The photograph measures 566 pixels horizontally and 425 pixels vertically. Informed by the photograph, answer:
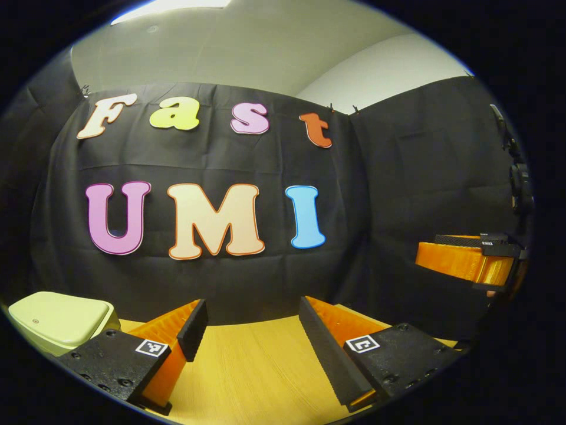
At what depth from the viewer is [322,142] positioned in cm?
90.4

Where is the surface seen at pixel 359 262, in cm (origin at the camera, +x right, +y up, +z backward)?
(38.1, -26.7, -83.5)

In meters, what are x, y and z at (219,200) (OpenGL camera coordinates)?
(-0.227, 0.048, -0.643)

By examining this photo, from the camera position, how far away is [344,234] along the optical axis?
0.81 metres

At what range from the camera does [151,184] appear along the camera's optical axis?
0.54 meters

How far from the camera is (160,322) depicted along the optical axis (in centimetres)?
8.3

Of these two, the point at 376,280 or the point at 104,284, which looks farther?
the point at 376,280

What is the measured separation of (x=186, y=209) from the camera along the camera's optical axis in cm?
58.3

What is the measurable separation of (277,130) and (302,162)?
209 mm

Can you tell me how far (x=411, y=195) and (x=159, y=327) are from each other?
105.9 centimetres

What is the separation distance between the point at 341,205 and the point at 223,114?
714mm

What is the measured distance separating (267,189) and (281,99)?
623 millimetres

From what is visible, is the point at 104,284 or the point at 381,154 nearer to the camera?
the point at 104,284

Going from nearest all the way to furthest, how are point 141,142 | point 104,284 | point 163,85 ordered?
1. point 104,284
2. point 141,142
3. point 163,85

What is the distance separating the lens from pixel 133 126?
52.1 cm

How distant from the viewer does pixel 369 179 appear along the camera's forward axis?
35.75 inches

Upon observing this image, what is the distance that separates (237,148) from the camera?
713mm
